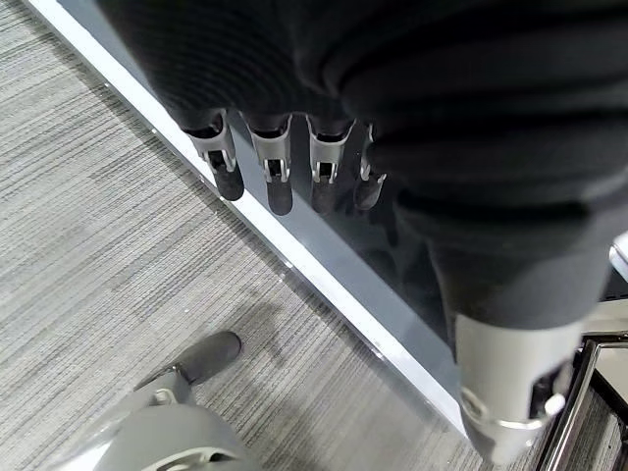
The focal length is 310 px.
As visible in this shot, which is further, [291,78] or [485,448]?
[485,448]

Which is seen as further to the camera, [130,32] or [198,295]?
[198,295]

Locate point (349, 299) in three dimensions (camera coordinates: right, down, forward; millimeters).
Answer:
(43, 69, 451)

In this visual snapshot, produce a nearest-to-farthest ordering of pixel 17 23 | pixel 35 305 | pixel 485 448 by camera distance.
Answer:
pixel 485 448
pixel 35 305
pixel 17 23

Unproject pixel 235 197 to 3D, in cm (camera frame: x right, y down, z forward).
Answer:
(-5.0, -3.2, 17.9)

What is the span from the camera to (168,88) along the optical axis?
77 millimetres

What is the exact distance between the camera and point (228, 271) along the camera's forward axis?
21.68 inches

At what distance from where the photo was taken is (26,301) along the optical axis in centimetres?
46.3

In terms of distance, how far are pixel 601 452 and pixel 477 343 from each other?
914mm

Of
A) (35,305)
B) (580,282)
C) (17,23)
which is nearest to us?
(580,282)

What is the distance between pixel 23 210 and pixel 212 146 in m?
0.56

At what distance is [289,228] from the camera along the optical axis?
456 mm

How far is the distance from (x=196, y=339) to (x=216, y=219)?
0.697ft

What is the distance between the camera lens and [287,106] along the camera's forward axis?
79mm

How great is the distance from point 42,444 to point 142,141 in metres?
0.50

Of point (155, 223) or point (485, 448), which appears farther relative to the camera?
point (155, 223)

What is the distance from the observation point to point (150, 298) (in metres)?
0.51

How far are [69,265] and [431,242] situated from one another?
597 millimetres

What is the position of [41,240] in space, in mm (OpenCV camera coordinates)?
(-441, -19, 484)

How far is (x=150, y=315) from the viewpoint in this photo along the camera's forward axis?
1.653 ft

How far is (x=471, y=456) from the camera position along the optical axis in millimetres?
597

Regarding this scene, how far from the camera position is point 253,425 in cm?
50.9
